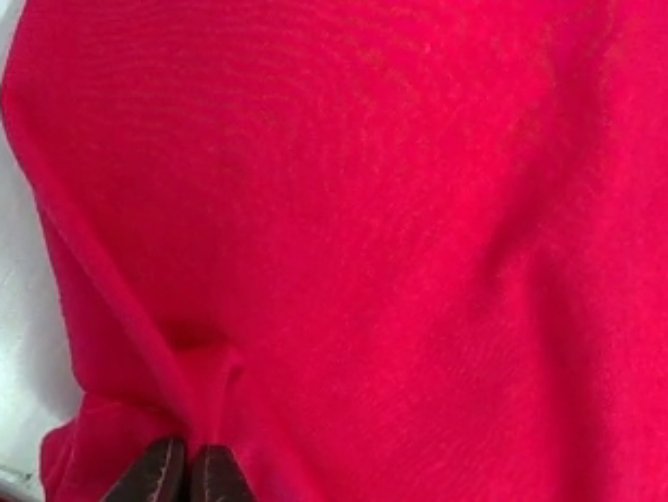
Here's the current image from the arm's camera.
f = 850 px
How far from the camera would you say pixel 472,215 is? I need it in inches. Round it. 7 in.
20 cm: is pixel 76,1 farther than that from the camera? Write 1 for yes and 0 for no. 0
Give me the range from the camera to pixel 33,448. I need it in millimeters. 167 mm.
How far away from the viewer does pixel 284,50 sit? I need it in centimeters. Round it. 16 cm.
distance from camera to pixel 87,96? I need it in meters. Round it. 0.15 m.
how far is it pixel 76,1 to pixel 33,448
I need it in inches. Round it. 3 in.
